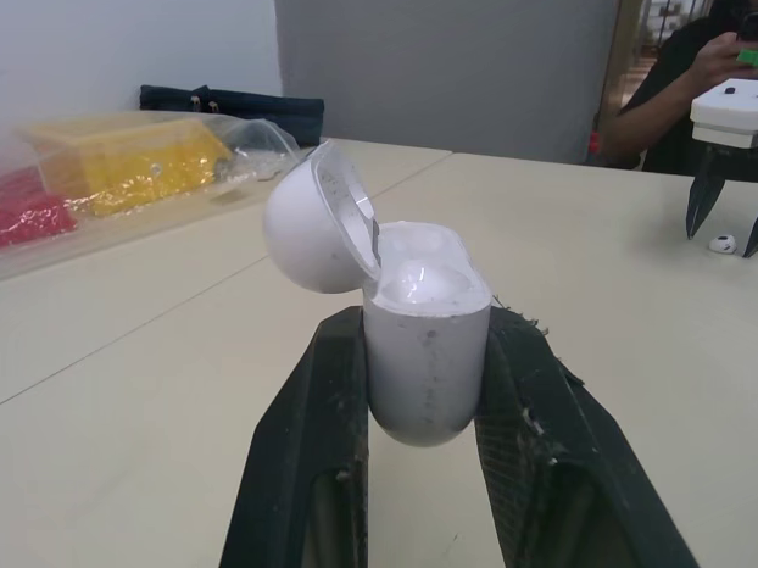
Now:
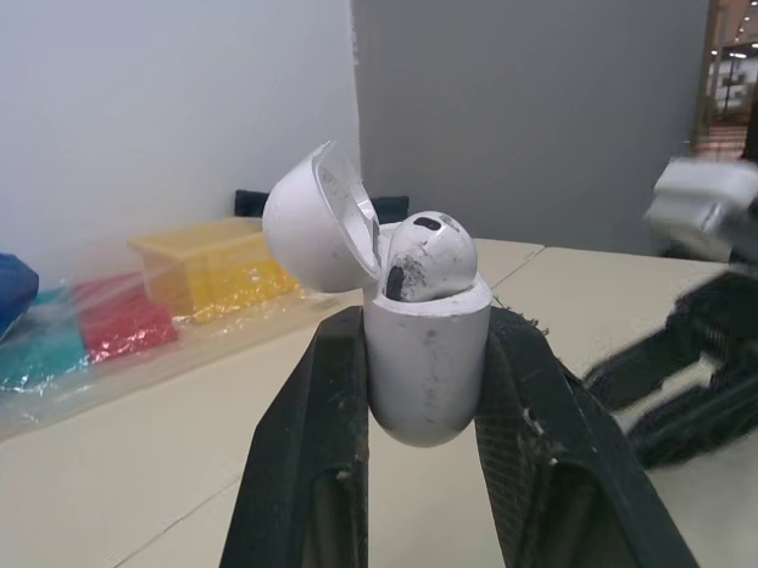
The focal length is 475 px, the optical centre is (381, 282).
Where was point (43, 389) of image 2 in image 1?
out of view
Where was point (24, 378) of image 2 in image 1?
out of view
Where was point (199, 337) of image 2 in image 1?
[94, 219]
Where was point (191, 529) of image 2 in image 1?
[78, 394]
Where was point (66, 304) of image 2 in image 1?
out of view
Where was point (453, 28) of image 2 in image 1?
out of view
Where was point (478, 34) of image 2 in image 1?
out of view
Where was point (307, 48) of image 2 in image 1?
out of view
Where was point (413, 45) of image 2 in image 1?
out of view
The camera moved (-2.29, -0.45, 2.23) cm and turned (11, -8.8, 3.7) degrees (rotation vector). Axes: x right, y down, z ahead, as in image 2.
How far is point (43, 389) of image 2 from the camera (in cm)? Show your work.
In image 1: out of view, so can't triangulate
Depth: about 35.2 cm
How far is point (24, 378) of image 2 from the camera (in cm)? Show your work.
In image 1: out of view, so can't triangulate
Depth: about 35.7 cm
